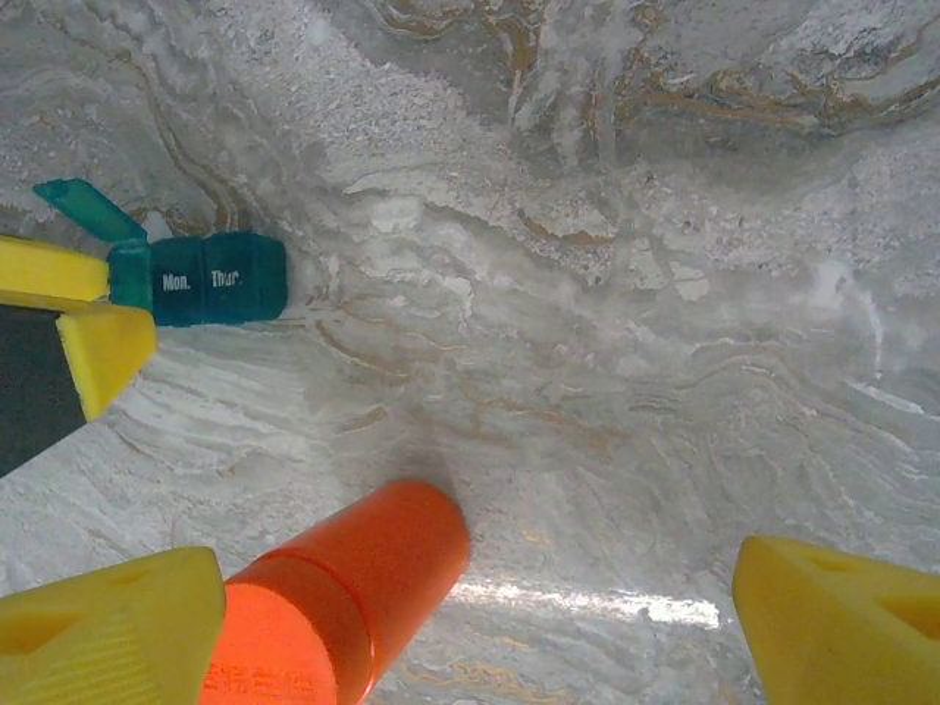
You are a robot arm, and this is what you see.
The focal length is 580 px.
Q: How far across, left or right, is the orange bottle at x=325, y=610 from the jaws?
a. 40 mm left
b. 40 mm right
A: a. 40 mm left
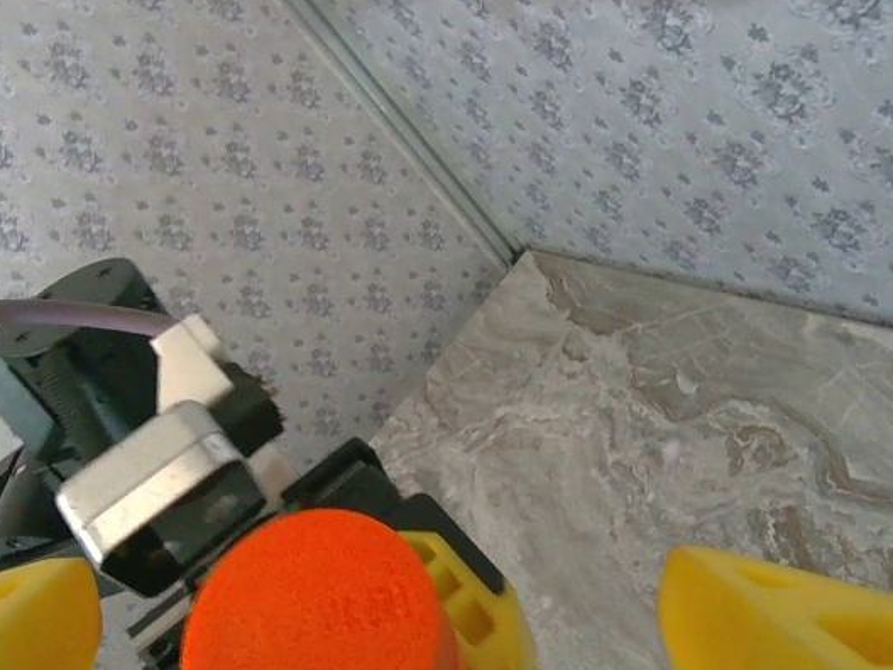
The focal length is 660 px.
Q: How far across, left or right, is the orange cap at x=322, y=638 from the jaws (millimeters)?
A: 10 mm left
